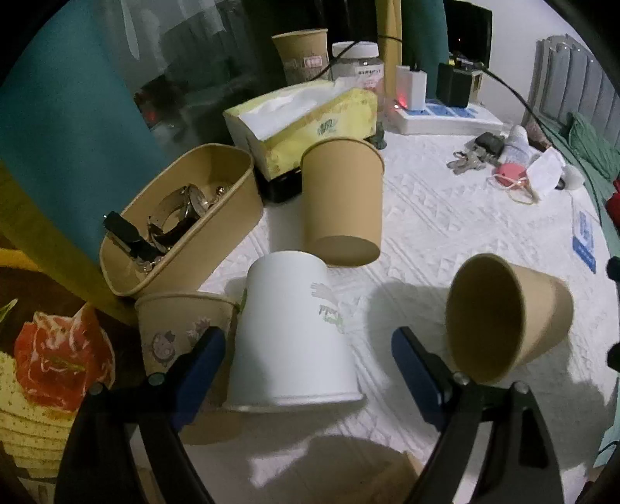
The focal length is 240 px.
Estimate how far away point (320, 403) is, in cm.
8.1
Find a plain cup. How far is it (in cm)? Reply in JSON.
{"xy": [343, 170], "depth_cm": 15.1}
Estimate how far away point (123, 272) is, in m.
0.186
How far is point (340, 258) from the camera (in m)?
0.168
